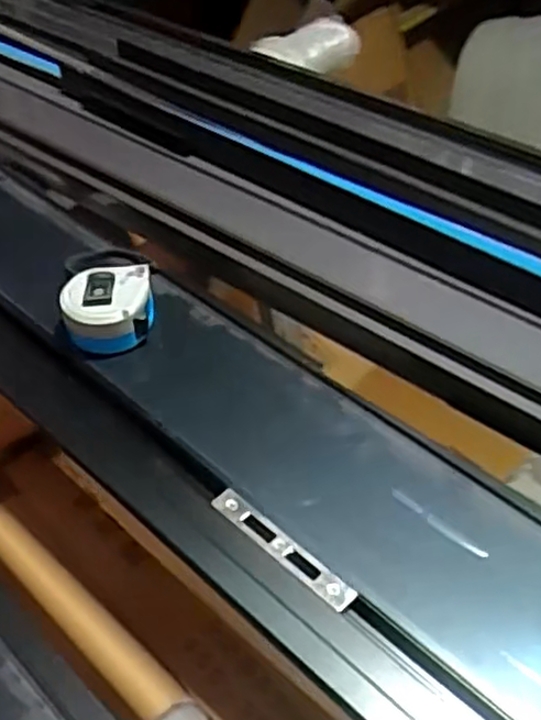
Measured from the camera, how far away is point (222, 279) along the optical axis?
0.683m

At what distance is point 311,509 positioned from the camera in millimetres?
465

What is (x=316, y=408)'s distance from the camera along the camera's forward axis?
0.521m

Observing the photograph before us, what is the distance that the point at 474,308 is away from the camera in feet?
2.056

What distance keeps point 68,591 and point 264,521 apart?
3.112 ft

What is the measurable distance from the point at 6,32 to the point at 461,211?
0.711 m

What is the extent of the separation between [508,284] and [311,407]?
0.756ft

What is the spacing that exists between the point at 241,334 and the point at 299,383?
0.220 ft

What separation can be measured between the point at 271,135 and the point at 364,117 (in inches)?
4.39

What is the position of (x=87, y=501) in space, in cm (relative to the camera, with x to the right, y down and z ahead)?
(-34.3, 26.5, 136.3)

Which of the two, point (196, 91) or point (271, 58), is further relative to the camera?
point (271, 58)

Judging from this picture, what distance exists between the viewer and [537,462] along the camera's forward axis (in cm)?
55.1

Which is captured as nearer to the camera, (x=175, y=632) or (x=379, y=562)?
(x=379, y=562)

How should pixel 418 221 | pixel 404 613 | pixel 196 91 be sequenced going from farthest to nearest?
pixel 196 91
pixel 418 221
pixel 404 613

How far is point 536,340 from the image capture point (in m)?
0.603

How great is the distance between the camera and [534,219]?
71.9 centimetres

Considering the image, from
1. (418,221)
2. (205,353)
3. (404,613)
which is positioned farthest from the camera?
(418,221)

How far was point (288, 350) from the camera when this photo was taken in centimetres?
55.9

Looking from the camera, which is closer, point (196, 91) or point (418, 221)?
point (418, 221)

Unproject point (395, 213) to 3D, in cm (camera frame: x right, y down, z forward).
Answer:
(11.1, -13.0, 69.8)

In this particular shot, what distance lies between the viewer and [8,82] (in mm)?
950

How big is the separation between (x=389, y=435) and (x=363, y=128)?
0.441 metres

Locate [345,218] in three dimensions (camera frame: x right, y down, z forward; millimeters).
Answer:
(68, -129, 711)
